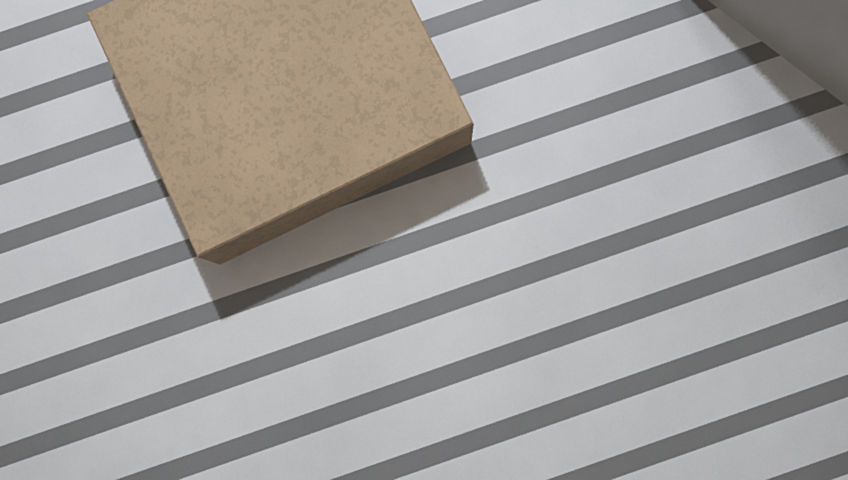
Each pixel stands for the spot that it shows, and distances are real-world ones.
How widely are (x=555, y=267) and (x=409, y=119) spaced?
92 mm

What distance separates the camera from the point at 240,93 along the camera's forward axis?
365 mm

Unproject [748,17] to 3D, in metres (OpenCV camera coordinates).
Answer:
(0.142, -0.097, 0.392)

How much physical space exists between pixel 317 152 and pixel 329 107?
1.9cm

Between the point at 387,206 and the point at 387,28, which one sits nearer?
the point at 387,28

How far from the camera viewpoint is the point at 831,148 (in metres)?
0.395

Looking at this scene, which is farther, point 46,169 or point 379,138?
point 46,169

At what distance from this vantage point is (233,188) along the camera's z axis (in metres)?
0.361

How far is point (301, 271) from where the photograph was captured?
15.52 inches

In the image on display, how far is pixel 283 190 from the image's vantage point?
36.0 cm

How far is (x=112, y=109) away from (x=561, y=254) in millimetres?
211

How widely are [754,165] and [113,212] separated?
28.5 cm

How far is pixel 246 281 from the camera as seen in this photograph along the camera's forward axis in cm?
39.4

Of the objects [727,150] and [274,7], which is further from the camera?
[727,150]

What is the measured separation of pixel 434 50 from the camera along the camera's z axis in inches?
14.39

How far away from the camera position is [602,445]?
383 millimetres

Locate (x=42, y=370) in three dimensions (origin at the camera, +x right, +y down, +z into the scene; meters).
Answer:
(-0.167, 0.057, 0.392)
